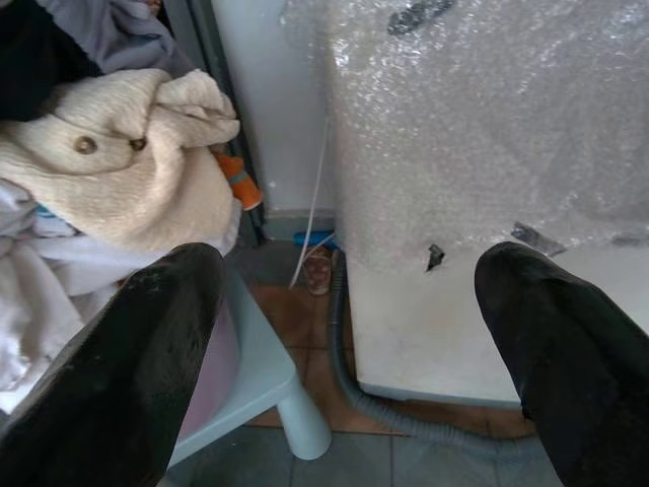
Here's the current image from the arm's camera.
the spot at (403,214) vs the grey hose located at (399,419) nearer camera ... the spot at (403,214)
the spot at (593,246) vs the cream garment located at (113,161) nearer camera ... the cream garment located at (113,161)
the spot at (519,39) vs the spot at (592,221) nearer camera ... the spot at (519,39)
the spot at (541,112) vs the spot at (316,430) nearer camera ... the spot at (541,112)
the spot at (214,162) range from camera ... 14 inches
